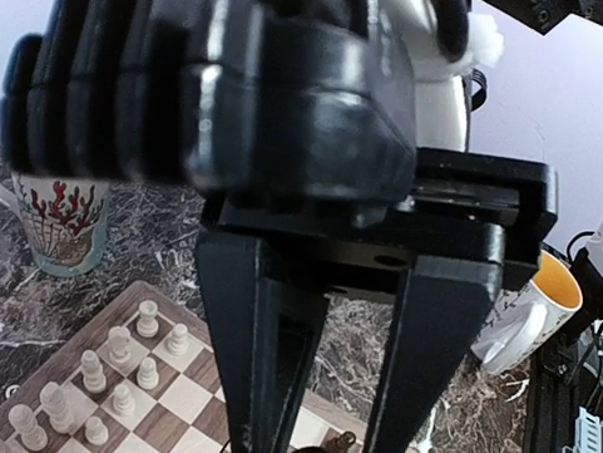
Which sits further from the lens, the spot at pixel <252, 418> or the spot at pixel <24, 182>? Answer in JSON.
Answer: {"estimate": "spot at pixel <24, 182>"}
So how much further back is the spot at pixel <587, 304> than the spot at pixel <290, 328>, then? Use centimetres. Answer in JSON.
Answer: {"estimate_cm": 30.7}
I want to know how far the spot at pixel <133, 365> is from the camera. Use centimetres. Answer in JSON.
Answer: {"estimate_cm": 29.5}
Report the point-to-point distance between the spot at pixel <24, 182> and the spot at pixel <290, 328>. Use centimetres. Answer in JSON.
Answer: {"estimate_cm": 25.5}
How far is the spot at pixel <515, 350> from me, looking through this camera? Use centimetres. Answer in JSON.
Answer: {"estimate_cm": 37.0}
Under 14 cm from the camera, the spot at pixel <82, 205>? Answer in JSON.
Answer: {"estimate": false}
